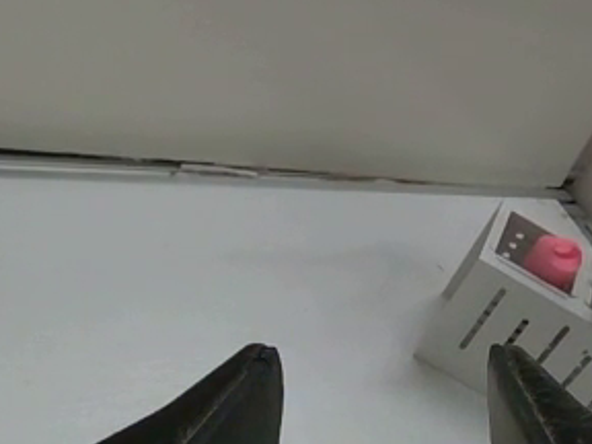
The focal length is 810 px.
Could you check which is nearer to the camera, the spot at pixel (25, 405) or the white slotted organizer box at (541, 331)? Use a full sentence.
Looking at the spot at pixel (25, 405) and the white slotted organizer box at (541, 331), what sits nearer the lens is the spot at pixel (25, 405).
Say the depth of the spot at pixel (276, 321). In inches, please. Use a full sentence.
Measured from the camera, the spot at pixel (276, 321) is 27.1 inches away.
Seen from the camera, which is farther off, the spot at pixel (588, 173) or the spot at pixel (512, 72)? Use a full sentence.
As for the spot at pixel (588, 173) and the spot at pixel (512, 72), the farther away is the spot at pixel (588, 173).
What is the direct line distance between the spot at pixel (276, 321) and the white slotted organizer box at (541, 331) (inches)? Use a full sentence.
Between the spot at pixel (276, 321) and the white slotted organizer box at (541, 331), the distance is 8.8 inches.
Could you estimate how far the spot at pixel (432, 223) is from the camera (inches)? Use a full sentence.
By my estimate, the spot at pixel (432, 223) is 34.9 inches from the camera.
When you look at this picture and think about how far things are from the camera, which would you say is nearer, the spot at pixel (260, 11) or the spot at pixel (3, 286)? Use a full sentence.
Checking the spot at pixel (260, 11) against the spot at pixel (3, 286), the one with less depth is the spot at pixel (3, 286).
